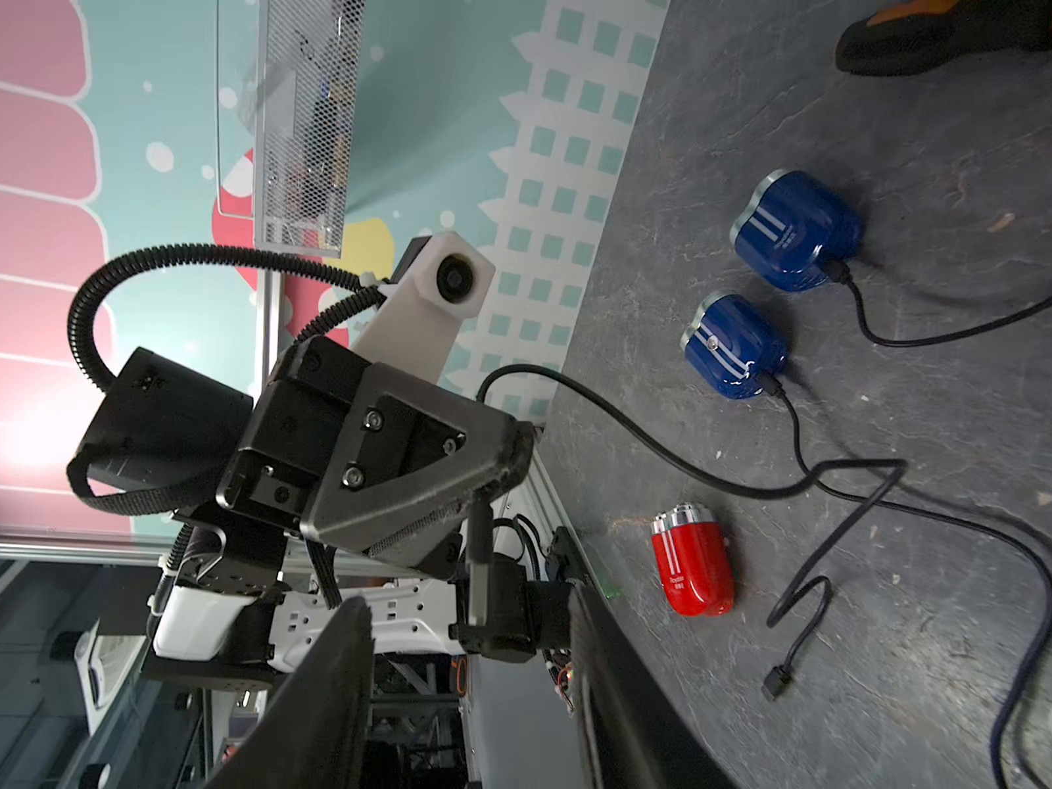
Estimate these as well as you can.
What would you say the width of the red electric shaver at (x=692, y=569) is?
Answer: Approximately 4.9 cm.
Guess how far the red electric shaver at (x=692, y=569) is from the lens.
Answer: It's about 31.3 cm away.
